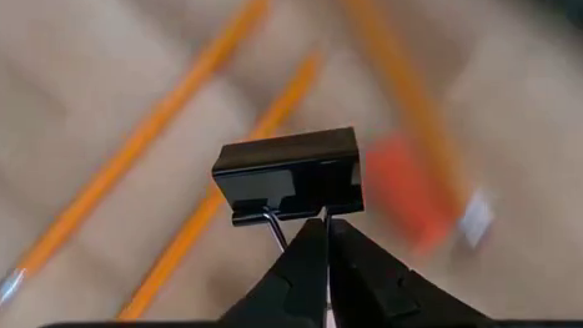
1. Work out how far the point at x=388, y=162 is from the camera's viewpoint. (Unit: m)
roughly 0.175 m
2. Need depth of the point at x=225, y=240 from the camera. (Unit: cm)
roughly 17.7 cm
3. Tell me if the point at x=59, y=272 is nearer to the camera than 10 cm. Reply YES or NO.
NO
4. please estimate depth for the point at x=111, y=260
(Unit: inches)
roughly 6.9 in
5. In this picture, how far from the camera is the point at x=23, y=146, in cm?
roughly 17.4 cm
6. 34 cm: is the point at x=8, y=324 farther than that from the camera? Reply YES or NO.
NO
